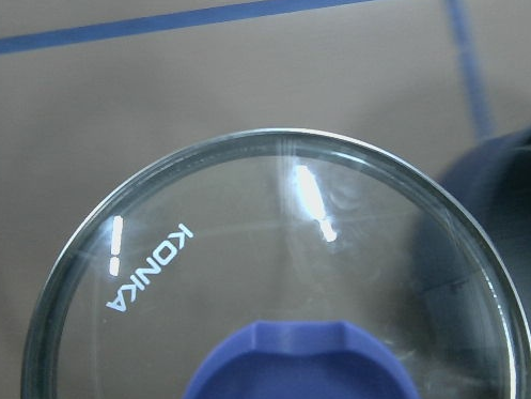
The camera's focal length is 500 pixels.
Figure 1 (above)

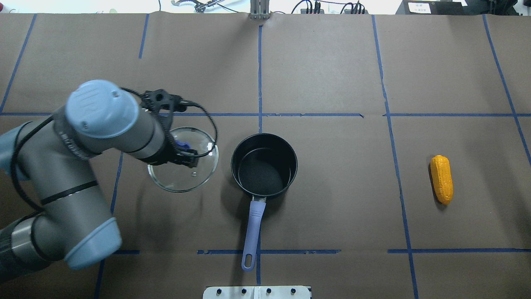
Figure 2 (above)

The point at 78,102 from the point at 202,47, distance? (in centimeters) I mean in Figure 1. 8.5cm
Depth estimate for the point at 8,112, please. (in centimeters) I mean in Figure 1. 30.2cm
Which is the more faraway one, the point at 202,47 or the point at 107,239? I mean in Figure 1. The point at 202,47
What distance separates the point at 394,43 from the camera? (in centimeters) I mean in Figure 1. 32.4cm
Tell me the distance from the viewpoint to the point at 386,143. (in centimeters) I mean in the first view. 32.2cm
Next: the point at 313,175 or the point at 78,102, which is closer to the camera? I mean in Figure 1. The point at 313,175
